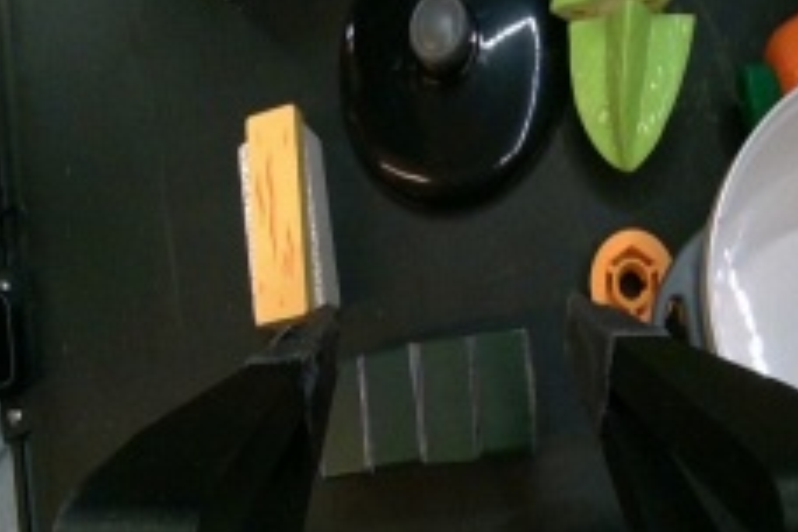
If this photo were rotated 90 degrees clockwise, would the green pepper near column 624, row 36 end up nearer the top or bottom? bottom
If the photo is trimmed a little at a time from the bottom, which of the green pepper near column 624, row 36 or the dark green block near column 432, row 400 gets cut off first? the dark green block
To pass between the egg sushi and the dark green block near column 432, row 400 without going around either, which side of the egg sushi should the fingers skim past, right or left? right
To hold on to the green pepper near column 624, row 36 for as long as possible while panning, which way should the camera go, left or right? right
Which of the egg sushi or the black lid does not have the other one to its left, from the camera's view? the egg sushi
